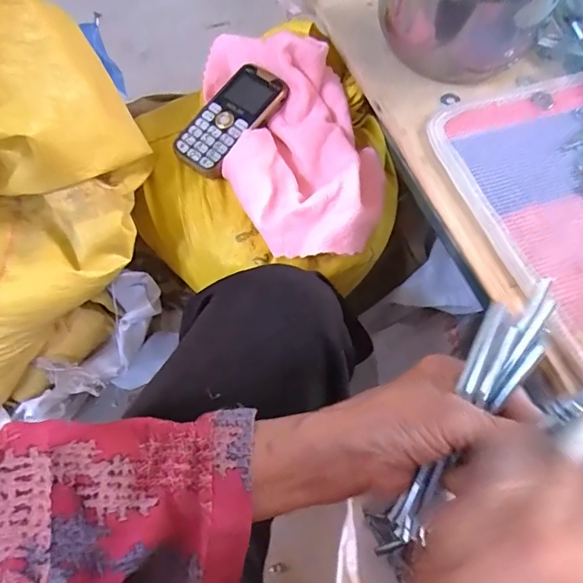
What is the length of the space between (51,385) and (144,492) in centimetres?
29.1

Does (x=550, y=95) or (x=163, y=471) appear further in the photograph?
(x=550, y=95)

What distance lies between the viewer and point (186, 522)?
26.7 cm

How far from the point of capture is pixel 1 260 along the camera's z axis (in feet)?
1.337

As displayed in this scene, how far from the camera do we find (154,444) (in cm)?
28.9

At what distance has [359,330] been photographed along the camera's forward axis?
1.978 feet

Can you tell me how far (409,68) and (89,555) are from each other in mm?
464

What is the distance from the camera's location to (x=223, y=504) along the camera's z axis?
268 mm

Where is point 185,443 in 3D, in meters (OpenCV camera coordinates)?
(-0.065, 0.093, 0.283)

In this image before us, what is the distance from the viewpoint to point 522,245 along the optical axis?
1.138ft

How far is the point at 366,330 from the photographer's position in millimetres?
602

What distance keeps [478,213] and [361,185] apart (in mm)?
108

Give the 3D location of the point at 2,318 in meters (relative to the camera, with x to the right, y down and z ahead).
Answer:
(-0.243, 0.022, 0.387)

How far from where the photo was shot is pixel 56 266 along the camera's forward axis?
40.1 centimetres

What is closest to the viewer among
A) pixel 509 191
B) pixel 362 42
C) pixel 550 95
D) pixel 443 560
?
pixel 443 560

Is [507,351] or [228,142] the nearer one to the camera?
[507,351]

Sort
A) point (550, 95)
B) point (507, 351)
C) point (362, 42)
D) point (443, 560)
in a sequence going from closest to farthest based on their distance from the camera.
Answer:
point (443, 560), point (507, 351), point (550, 95), point (362, 42)

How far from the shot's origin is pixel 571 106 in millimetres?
419

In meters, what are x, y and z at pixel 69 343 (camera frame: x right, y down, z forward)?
(-0.248, 0.058, 0.514)

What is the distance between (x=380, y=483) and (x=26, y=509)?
0.199 m

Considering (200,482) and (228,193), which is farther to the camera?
(228,193)

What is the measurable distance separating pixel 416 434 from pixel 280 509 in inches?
3.85

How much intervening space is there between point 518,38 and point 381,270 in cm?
26.5
